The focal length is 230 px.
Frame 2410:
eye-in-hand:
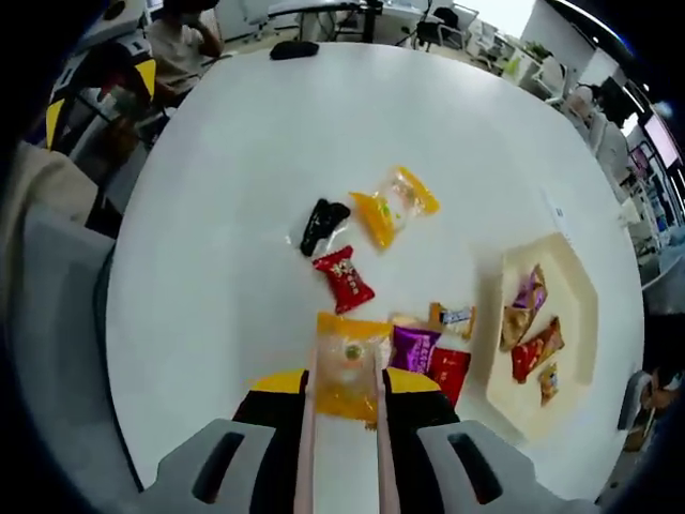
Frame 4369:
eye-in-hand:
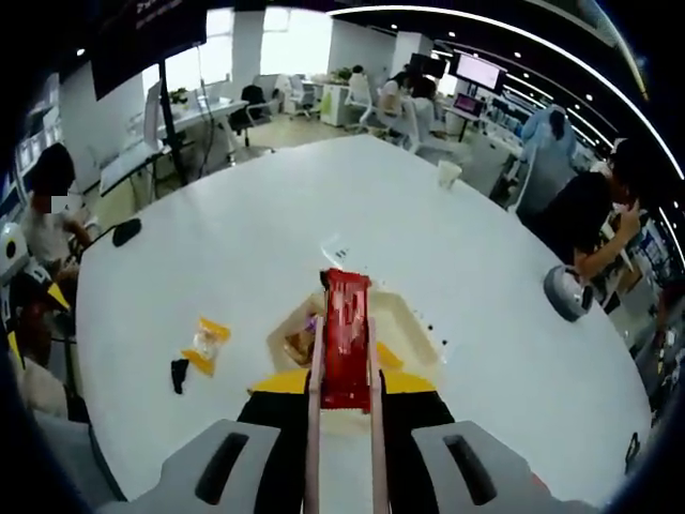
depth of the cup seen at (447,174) 0.588 m
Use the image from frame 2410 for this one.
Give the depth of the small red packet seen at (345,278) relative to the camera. 0.159 m
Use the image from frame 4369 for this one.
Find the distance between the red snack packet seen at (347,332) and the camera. 0.125 m
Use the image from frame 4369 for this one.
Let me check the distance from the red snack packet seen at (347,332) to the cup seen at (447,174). 0.632 m
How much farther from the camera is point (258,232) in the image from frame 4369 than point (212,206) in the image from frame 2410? 0.231 m
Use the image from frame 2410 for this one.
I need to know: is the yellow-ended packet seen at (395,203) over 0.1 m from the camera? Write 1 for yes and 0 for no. 1
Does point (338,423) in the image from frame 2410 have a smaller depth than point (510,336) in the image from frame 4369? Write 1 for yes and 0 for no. 1
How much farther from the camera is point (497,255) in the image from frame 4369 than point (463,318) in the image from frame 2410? 0.308 m
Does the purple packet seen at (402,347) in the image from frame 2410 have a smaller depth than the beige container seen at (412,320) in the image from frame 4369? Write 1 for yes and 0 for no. 1
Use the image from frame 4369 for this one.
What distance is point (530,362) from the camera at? 0.287 m
